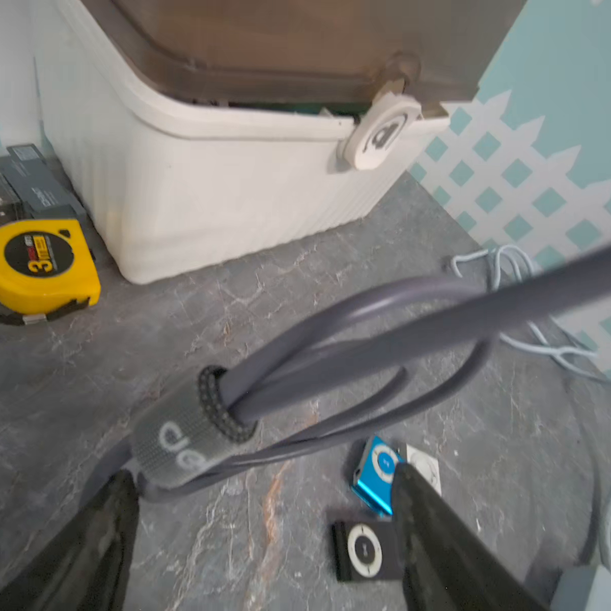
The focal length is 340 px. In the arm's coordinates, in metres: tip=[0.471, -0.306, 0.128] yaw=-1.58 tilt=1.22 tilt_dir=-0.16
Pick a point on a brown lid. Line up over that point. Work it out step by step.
Brown lid: pixel (276, 46)
Spot straight below the gripper: (175, 546)
Error right in the picture ≈ -0.016 m, after correcting for the viewing angle (in raw pixels, the point is right of the landing spot)
Error up in the picture ≈ 0.155 m
Picture right, in the arm's axes = (cos(yaw), sin(yaw)) = (cos(-1.58), sin(-1.58)) = (-0.009, -1.000)
Picture up, in the arm's axes = (-sin(yaw), cos(yaw)) = (1.000, -0.009)
Move = error right * picture right + error up * picture up = -0.016 * (-0.009, -1.000) + 0.155 * (1.000, -0.009) = (0.155, 0.015) m
New position = tip + move = (0.471, -0.306) + (0.155, 0.015) = (0.626, -0.291) m
Distance to move = sqrt(0.155^2 + 0.015^2) = 0.156 m
Lined up already (within 0.02 m)? 0.156 >= 0.02, so no
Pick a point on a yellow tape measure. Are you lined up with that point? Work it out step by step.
Yellow tape measure: pixel (39, 265)
Spot straight below the gripper: (175, 546)
Error right in the picture ≈ -0.105 m
Error up in the picture ≈ 0.118 m
Picture right, in the arm's axes = (cos(yaw), sin(yaw)) = (cos(-1.58), sin(-1.58)) = (-0.009, -1.000)
Picture up, in the arm's axes = (-sin(yaw), cos(yaw)) = (1.000, -0.009)
Move = error right * picture right + error up * picture up = -0.105 * (-0.009, -1.000) + 0.118 * (1.000, -0.009) = (0.119, 0.104) m
New position = tip + move = (0.471, -0.306) + (0.119, 0.104) = (0.590, -0.202) m
Distance to move = sqrt(0.119^2 + 0.104^2) = 0.158 m
Lined up (within 0.02 m)? 0.158 >= 0.02, so no
